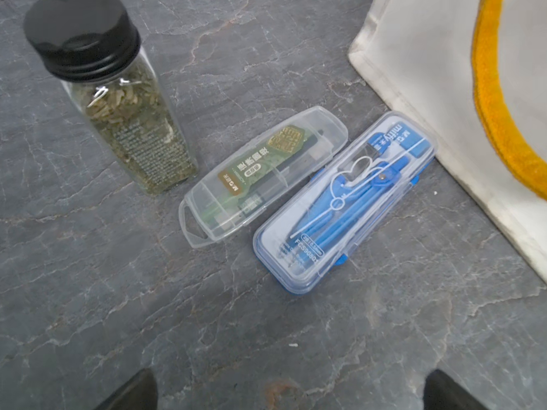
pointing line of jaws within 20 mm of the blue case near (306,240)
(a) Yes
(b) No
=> a
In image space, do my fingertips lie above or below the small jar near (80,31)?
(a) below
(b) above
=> a
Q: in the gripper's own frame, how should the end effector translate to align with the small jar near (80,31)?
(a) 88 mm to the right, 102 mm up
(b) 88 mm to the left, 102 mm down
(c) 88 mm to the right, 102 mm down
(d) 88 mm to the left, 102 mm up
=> d
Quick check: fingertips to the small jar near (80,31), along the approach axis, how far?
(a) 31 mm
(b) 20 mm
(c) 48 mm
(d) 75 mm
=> d
